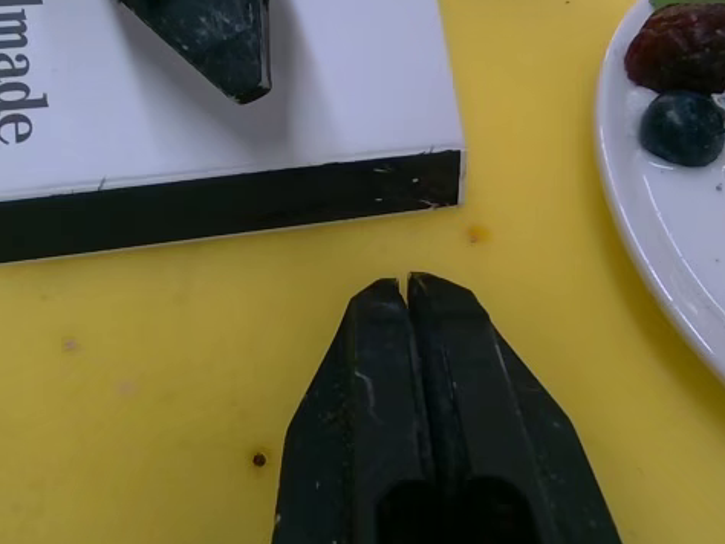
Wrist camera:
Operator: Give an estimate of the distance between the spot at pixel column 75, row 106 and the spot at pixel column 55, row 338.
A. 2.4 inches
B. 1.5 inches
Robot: B
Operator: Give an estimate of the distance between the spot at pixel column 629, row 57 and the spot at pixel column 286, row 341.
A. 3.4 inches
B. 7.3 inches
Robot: A
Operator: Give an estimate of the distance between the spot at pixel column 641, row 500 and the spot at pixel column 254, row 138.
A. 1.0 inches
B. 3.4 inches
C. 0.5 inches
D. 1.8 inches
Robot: B
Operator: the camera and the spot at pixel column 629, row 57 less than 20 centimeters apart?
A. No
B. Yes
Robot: B
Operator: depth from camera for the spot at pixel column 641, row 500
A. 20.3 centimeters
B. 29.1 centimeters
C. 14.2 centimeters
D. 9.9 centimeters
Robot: D
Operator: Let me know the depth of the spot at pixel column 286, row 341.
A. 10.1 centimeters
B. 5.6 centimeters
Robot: A
